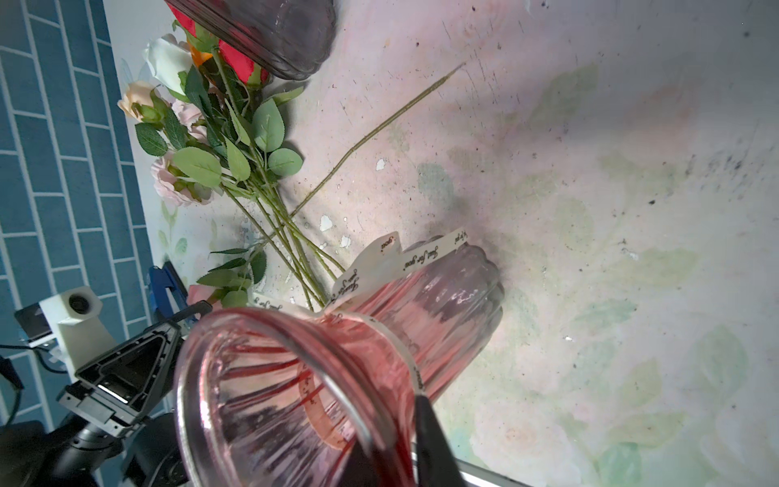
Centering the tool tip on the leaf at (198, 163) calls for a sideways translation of 23.9cm to the left.
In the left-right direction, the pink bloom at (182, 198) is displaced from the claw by 30.5cm to the left.
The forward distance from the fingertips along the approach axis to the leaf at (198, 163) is 28.9cm.
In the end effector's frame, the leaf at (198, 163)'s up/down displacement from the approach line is 3.0cm up.
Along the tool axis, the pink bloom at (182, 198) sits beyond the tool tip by 33.0cm.
